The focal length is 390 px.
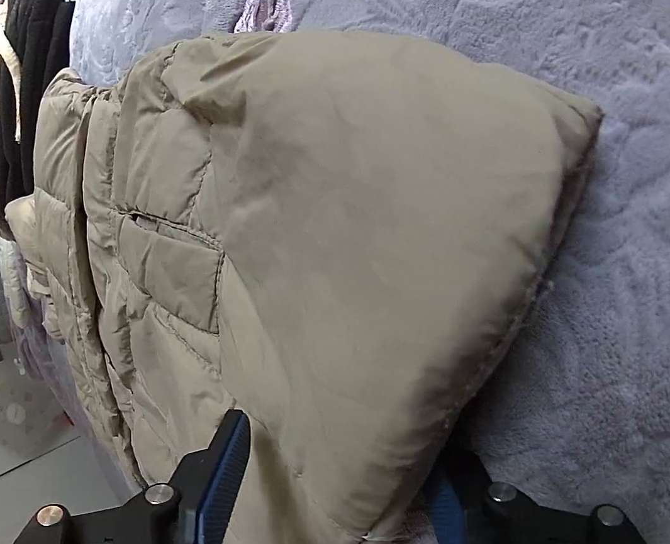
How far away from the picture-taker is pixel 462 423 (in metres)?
0.09

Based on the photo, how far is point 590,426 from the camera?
0.204 feet

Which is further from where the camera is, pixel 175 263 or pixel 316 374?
pixel 175 263

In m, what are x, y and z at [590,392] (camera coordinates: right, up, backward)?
(0.052, -0.022, -0.062)

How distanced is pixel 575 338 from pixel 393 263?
4.0cm

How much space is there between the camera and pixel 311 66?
3.05 inches

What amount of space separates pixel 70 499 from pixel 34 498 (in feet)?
0.88

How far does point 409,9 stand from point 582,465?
0.397 feet

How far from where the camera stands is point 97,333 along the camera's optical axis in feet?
1.03

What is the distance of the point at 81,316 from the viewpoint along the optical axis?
0.30 m

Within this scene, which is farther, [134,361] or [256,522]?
[134,361]

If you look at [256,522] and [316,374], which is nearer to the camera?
[316,374]

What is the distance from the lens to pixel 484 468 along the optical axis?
3.00 inches

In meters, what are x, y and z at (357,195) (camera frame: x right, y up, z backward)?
(0.004, 0.014, -0.070)

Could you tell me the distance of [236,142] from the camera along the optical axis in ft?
0.36

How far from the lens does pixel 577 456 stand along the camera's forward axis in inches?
2.51

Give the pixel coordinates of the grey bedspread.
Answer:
[653, 112]

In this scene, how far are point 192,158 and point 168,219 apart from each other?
0.097 feet
